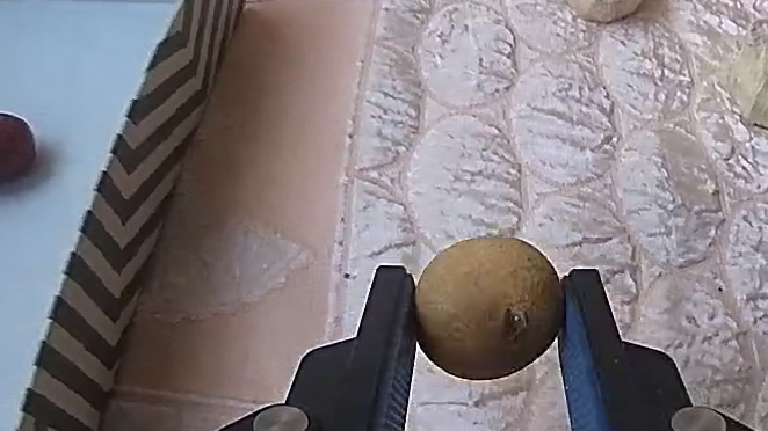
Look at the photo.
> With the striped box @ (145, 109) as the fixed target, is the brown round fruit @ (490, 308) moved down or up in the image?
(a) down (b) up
b
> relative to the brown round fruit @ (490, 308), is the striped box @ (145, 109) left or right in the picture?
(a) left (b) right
a
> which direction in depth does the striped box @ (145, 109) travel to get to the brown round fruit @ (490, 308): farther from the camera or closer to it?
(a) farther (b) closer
b
